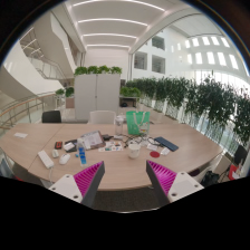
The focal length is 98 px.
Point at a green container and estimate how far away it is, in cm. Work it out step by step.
Location: (135, 122)
Opposite edges: (127, 123), (149, 123)
Size in pixels = 149 − 127 = 22 px
True size ≈ 23.7 cm
Depth = focal length × true size ÷ size in pixels = 98 × 23.7 ÷ 22 = 105.6 cm
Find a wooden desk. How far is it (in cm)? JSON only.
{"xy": [112, 167], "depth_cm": 60.4}
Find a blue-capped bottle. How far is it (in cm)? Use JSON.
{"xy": [80, 154], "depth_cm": 54.7}
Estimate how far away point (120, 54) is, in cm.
694.9
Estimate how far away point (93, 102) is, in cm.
310.0
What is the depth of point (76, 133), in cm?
102.1
